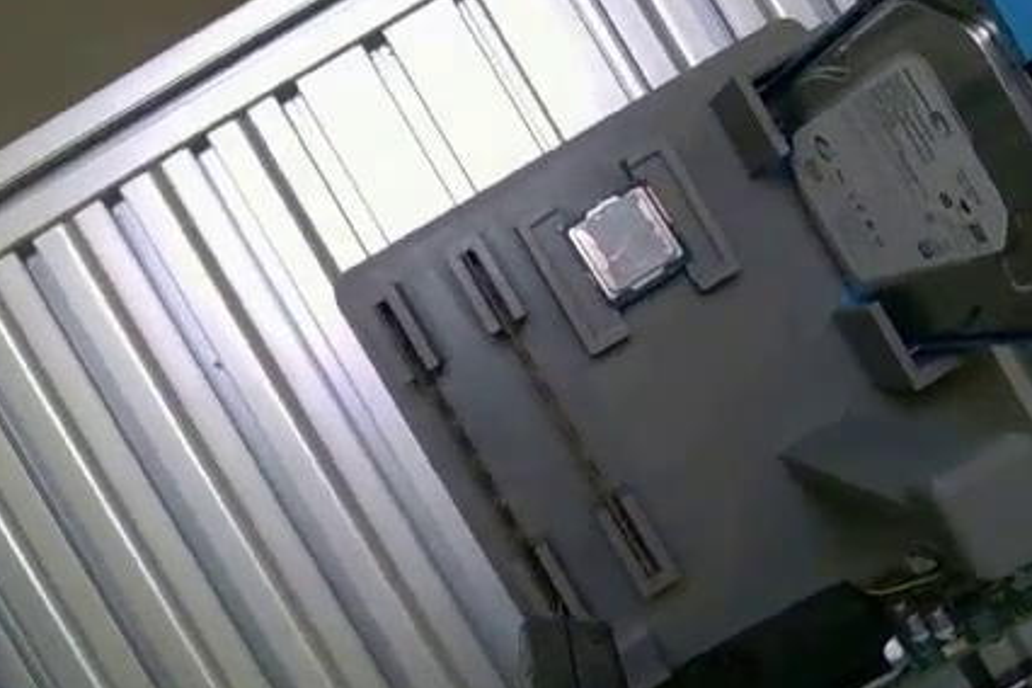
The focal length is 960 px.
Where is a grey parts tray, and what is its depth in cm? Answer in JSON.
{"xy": [602, 369], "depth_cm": 36.3}
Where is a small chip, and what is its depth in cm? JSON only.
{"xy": [628, 248], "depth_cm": 35.1}
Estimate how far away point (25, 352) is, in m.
0.372
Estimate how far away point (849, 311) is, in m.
0.347
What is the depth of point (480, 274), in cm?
34.4
